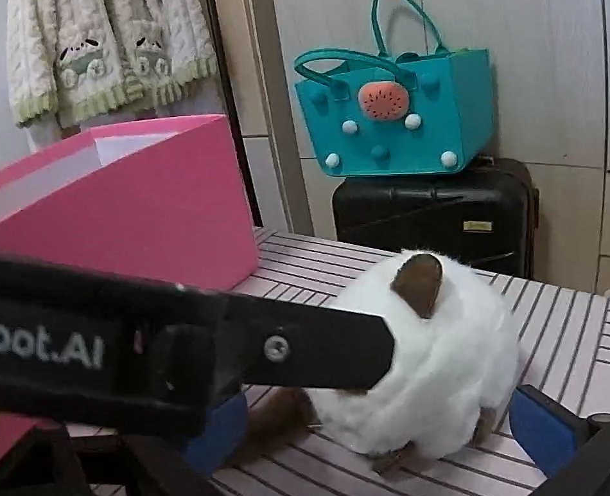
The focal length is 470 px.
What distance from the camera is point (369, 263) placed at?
0.32 m

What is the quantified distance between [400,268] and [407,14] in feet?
2.87

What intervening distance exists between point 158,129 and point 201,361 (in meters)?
0.31

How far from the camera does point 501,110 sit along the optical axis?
0.86 metres

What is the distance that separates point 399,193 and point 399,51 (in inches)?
12.95

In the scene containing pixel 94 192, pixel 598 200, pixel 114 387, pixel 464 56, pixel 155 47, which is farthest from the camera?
pixel 155 47

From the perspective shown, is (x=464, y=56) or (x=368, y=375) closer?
(x=368, y=375)

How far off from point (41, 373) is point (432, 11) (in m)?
0.96

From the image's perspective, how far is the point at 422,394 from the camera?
5.55 inches

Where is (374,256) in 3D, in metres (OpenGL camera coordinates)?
(0.047, -0.005, -0.327)

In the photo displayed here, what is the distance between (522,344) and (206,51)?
117.5 cm

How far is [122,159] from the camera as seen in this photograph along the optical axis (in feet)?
0.80

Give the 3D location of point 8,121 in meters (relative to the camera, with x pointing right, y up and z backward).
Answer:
(-1.060, 0.458, -1.419)

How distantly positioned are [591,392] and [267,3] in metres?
1.28

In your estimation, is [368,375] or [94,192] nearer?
[368,375]

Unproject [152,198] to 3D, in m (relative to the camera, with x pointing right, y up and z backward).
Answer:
(-0.087, 0.029, -0.262)

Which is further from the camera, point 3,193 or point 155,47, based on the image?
point 155,47

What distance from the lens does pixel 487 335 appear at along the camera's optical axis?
14.9cm

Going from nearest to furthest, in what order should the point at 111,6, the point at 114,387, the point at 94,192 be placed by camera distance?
the point at 114,387 → the point at 94,192 → the point at 111,6

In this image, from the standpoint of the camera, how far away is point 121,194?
9.63 inches

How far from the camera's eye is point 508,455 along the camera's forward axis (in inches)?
6.35

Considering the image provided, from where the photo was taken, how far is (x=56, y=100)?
983mm

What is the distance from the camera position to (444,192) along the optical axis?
77.8 centimetres
